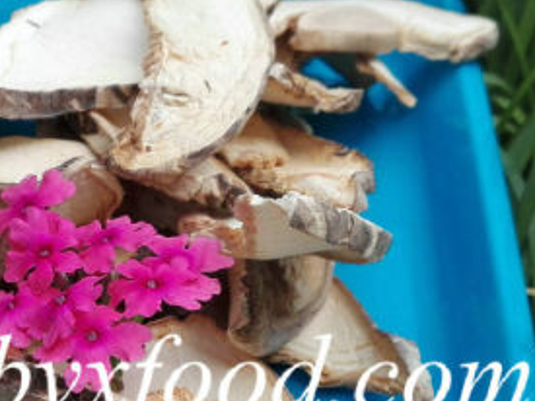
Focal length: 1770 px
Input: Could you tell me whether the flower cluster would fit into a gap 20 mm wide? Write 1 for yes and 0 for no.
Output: 0
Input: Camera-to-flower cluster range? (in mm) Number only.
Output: 319
